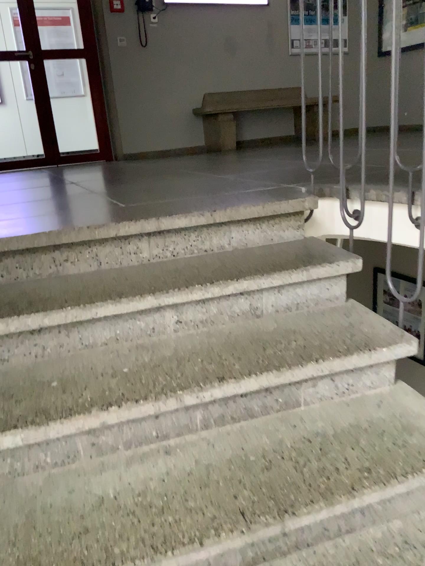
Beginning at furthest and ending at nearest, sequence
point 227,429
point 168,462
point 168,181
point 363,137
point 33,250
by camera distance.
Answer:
point 168,181 > point 363,137 > point 33,250 > point 227,429 > point 168,462

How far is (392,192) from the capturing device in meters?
1.47

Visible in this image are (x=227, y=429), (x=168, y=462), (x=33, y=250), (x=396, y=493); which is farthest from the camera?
(x=33, y=250)

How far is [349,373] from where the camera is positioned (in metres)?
1.36

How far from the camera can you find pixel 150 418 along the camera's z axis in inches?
47.6

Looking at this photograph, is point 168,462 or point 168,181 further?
point 168,181

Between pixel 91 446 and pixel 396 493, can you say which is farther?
pixel 91 446

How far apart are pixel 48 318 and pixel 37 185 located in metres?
1.93

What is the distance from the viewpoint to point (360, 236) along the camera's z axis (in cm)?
184

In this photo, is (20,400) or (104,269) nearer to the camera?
(20,400)

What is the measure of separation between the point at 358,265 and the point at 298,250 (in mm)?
213

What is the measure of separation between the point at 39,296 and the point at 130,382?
46cm

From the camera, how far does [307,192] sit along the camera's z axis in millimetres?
2080

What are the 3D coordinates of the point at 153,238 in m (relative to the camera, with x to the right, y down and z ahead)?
(-0.21, -0.14, 1.70)

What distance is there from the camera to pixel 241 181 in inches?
92.9

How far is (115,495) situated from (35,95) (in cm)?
446

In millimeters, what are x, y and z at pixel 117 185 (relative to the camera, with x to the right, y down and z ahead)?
(-530, -513, 2656)

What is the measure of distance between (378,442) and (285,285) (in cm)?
54

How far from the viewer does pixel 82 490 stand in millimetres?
1106

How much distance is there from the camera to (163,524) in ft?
3.28

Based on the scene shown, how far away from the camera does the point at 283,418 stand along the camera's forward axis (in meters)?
1.31

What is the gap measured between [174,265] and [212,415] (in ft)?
1.91

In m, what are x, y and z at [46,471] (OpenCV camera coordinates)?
(-0.41, 0.48, 1.17)
